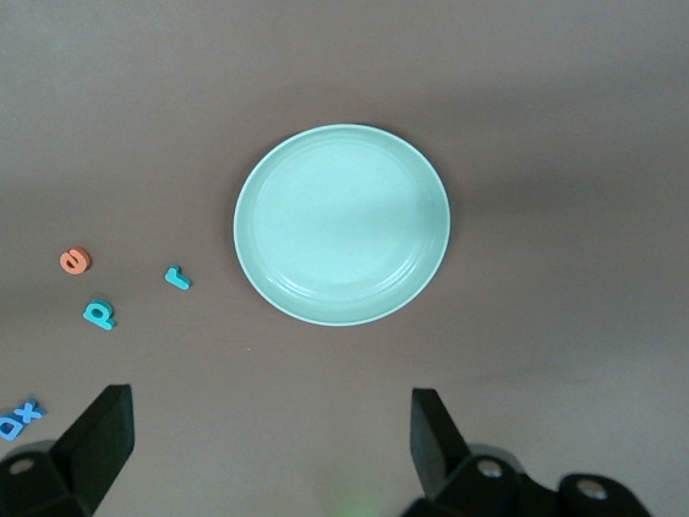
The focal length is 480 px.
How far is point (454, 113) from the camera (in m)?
0.423
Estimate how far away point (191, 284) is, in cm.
48.2
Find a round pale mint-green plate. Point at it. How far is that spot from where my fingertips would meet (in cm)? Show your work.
Where the fingertips would meet: at (276, 398), depth ≈ 16.4 cm
Round pale mint-green plate: at (342, 215), depth ≈ 45.3 cm
Forward = object depth - fingertip depth = 45.3 - 16.4 = 28.9 cm
Right of the fingertips ≈ 4.3 cm
Down from the fingertips ≈ -7.0 cm
Total distance = √(forward² + right² + down²) = √(28.9² + 4.3² + (-7.0)²) = 30.0 cm
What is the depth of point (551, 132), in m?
0.430
